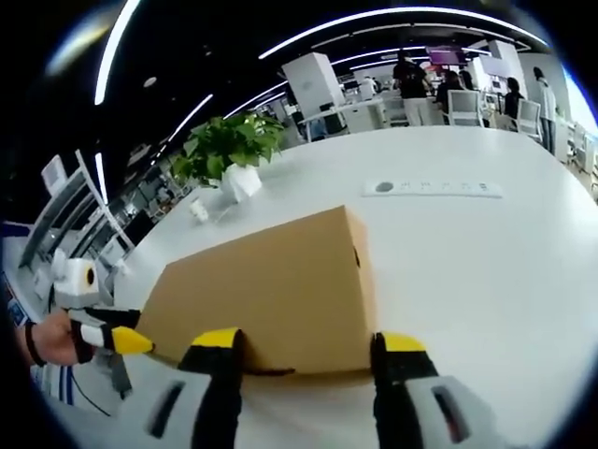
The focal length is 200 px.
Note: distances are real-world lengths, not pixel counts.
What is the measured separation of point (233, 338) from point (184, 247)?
575 millimetres

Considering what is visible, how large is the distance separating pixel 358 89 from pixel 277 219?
5549 millimetres

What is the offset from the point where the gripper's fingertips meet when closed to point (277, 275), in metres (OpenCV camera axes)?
(-0.034, -0.030, 0.012)

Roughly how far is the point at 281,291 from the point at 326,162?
1.882 feet

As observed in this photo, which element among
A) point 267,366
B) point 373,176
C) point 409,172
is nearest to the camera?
point 267,366

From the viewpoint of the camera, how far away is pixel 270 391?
159 millimetres

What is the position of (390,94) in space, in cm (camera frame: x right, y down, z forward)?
(115.0, -206.1, 201.2)

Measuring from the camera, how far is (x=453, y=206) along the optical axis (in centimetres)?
25.5

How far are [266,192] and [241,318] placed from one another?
0.528 meters

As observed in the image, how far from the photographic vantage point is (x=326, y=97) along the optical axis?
3.978 metres

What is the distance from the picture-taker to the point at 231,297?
139 mm

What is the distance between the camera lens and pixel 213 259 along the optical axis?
19.4 cm

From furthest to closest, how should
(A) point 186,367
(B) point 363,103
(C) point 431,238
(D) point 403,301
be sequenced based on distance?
(B) point 363,103
(C) point 431,238
(D) point 403,301
(A) point 186,367

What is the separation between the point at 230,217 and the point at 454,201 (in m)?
0.564

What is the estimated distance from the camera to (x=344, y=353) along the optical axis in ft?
0.269

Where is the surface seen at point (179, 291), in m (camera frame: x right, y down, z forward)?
(-0.141, 0.055, 0.179)

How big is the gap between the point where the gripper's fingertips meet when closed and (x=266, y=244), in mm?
85

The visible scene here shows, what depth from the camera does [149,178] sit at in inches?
169.82

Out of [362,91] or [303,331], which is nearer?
[303,331]

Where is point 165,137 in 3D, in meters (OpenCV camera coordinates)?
(-4.242, -3.076, 4.128)

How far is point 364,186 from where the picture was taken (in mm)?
399

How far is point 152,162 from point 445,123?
7088mm

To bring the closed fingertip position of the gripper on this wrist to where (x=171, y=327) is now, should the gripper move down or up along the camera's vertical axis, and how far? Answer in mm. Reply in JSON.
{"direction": "down", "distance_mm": 25}

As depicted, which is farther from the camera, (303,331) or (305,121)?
(305,121)

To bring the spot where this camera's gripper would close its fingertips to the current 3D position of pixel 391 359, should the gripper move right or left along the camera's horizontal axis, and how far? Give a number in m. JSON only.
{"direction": "right", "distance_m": 0.026}

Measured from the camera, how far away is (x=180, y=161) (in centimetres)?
48.9

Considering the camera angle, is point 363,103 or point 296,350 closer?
point 296,350
